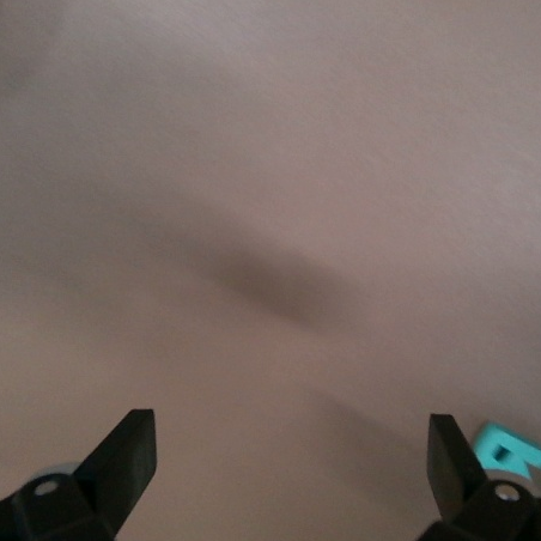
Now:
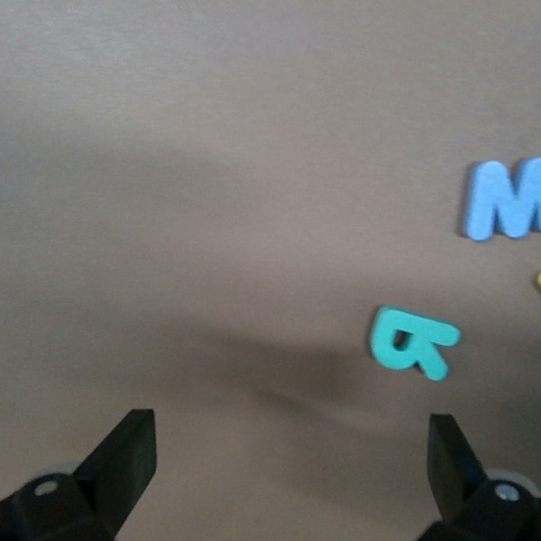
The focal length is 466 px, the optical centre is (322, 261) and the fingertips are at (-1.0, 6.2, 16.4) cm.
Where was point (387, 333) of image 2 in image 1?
[491, 445]
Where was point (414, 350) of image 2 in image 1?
[509, 463]
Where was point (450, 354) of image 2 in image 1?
[537, 474]
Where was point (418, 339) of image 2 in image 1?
[514, 456]
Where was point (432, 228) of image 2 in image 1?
out of view
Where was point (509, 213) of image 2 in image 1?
out of view
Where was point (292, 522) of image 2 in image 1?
out of view
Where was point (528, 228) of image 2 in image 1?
out of view
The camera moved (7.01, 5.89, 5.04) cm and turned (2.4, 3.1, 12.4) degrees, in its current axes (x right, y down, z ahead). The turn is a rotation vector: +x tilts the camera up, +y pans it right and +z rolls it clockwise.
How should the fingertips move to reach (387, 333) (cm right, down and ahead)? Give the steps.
Same point in image 1: (491, 445)
Lens distortion: small
With the camera's turn undone = (491, 445) rotated by (-2.4, -3.1, -12.4) degrees = (503, 426)
Shift in x = 503 - 387 = 116 px
Pixels from centre = 503 - 322 = 181 px
Depth = (focal length × move right - pixels from centre × move ahead) / shift = (466 × 7.01 - 181 × 5.04) / 116 = (3266.66 - 912.24) / 116 = 2354.42 / 116 = 20.3 cm
Right of the camera = (x - centre x) × depth / focal length = (387 - 322) × 20.3 / 466 = 2.8 cm
Down from the camera = (y - centre y) × depth / focal length = (333 - 261) × 20.3 / 466 = 3.1 cm
From the fingertips = (right, down, depth) - fingertips = (2.8, 3.1, 20.3) - (-1.0, 6.2, 16.4) = (3.8, -3.1, 3.9) cm
Would the fingertips close on that exact spot? no
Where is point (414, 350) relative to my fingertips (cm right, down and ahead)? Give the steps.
Same point in image 1: (509, 463)
Lens distortion: small
With the camera's turn undone = (509, 463) rotated by (-2.4, -3.1, -12.4) degrees = (524, 439)
Shift in x = 524 - 414 = 110 px
Pixels from centre = 524 - 322 = 202 px
Depth = (focal length × move right - pixels from centre × move ahead) / shift = (466 × 7.01 - 202 × 5.04) / 110 = (3266.66 - 1018.08) / 110 = 2248.58 / 110 = 20.4 cm
Right of the camera = (x - centre x) × depth / focal length = (414 - 322) × 20.4 / 466 = 4.0 cm
Down from the camera = (y - centre y) × depth / focal length = (350 - 261) × 20.4 / 466 = 3.9 cm
From the fingertips = (right, down, depth) - fingertips = (4.0, 3.9, 20.4) - (-1.0, 6.2, 16.4) = (5.0, -2.3, 4.0) cm
Would the fingertips close on that exact spot? no
